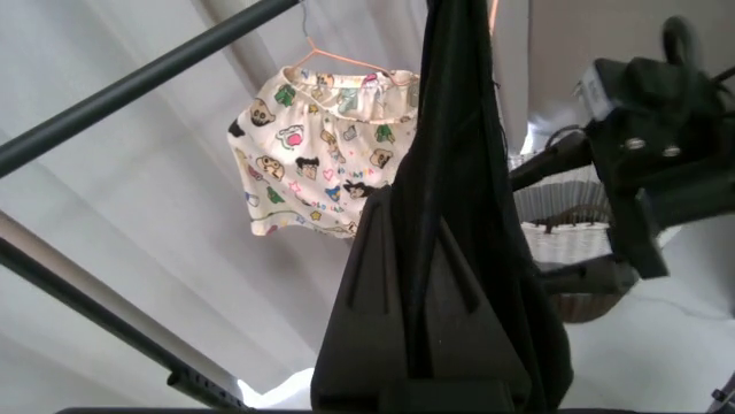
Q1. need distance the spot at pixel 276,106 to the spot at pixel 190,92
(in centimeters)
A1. 25.5 cm.

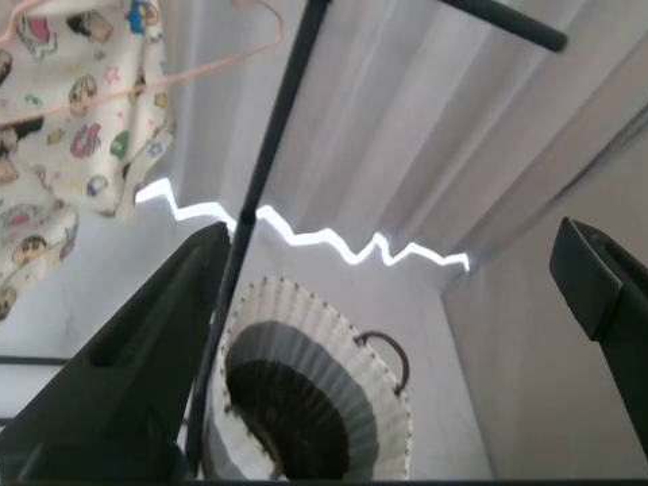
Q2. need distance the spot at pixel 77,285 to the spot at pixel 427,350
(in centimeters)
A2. 112.4 cm.

